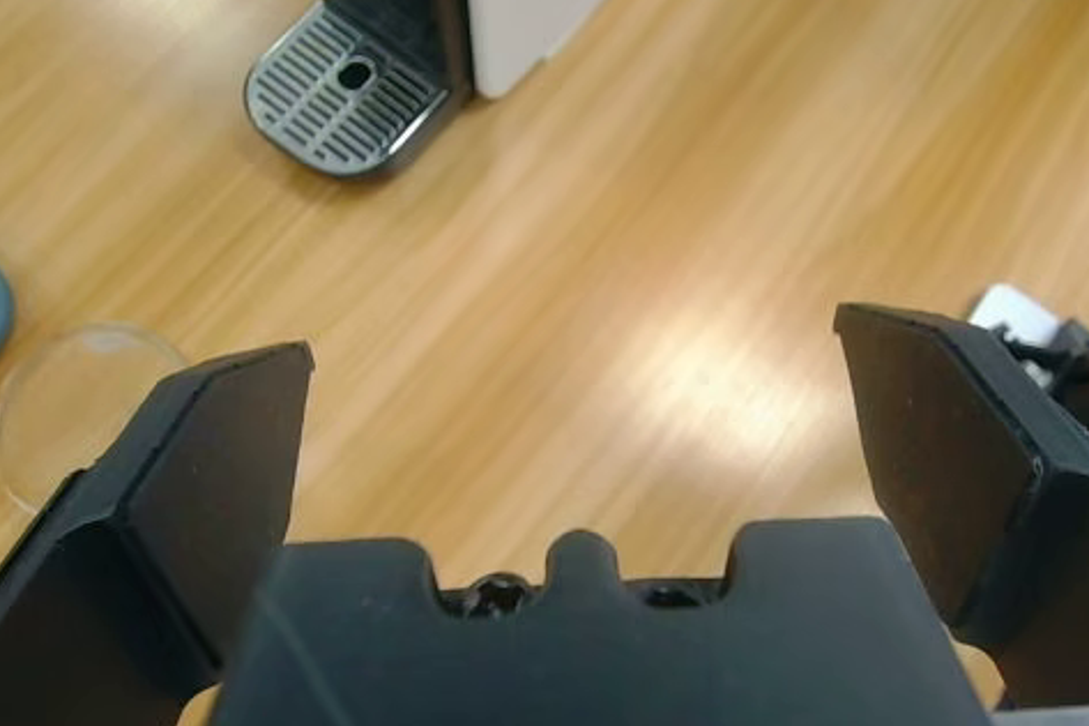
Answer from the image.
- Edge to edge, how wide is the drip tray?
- 8.4 centimeters.
